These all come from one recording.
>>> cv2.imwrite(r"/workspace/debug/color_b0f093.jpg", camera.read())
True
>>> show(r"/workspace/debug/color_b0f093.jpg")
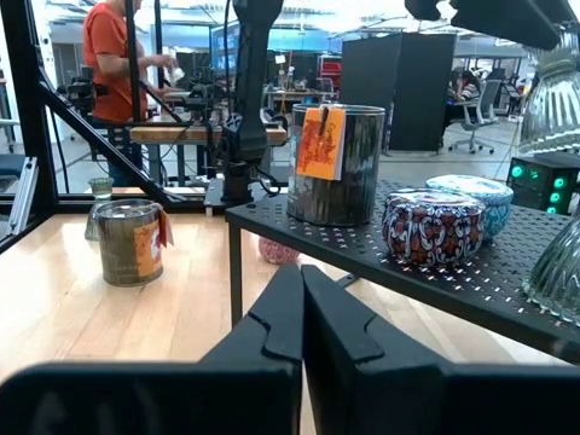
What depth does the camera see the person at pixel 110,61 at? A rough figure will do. 1753 millimeters
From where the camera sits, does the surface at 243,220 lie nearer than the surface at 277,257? yes
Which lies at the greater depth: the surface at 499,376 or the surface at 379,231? the surface at 379,231
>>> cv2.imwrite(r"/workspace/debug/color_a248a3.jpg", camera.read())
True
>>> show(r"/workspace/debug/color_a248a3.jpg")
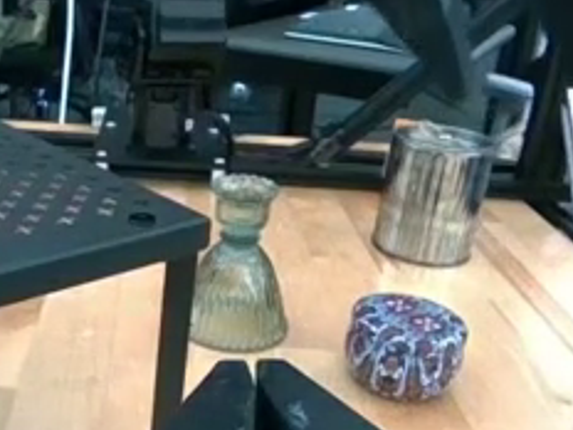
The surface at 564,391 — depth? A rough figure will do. 472 millimeters
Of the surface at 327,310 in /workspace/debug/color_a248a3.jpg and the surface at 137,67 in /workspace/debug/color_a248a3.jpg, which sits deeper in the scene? the surface at 137,67 in /workspace/debug/color_a248a3.jpg
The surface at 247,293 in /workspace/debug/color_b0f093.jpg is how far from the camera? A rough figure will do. 481 millimeters
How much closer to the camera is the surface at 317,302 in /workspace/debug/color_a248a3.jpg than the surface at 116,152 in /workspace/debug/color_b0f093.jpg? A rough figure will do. 163 millimeters
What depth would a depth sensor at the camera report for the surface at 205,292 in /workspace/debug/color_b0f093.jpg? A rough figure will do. 479 millimeters
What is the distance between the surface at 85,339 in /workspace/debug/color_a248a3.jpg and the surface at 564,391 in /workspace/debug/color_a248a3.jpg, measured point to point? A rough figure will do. 274 millimeters
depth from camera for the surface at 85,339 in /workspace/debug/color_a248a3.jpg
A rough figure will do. 449 millimeters
